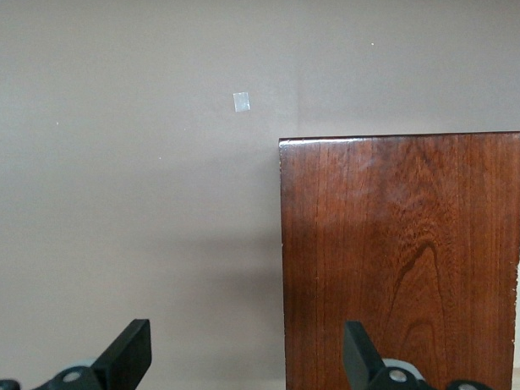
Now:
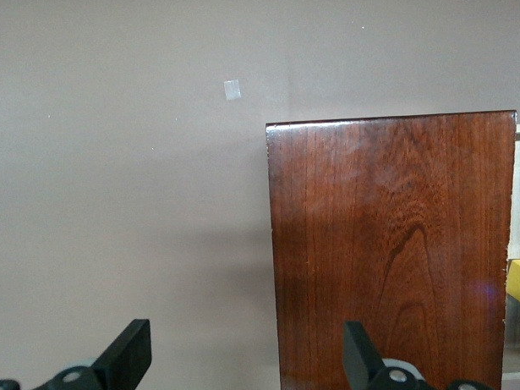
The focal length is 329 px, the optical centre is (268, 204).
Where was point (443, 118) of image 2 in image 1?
[455, 138]
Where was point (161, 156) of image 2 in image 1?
[168, 165]
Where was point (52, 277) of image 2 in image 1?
[53, 285]
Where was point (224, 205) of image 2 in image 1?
[230, 216]
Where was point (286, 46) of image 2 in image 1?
[296, 60]
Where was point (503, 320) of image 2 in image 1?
[512, 340]
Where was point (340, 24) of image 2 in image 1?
[350, 40]
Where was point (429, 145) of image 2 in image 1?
[441, 163]
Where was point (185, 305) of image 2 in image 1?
[188, 316]
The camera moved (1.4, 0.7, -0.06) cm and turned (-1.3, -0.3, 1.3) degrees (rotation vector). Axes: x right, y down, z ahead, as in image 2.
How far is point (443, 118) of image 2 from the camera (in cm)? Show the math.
Same point in image 1: (455, 138)
Lens distortion: small
Without the rotation = (455, 138) rotated by (1.3, 0.3, -1.3) degrees = (457, 126)
Shift in x = 457 - 443 = 14 px
Pixels from centre = 457 - 268 = 189 px
Depth = (focal length * move right - pixels from centre * move ahead) / shift = (329 * 1.4 - 189 * (-0.06)) / 14 = (460.6 - (-11.34)) / 14 = 471.94 / 14 = 33.7 cm
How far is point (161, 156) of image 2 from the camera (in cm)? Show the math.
Same point in image 1: (168, 165)
Lens distortion: small
Without the rotation = (168, 165) rotated by (1.3, 0.3, -1.3) degrees = (169, 160)
Shift in x = 169 - 161 = 8 px, too small to triangulate
Estimated depth ≈ 55.1 cm
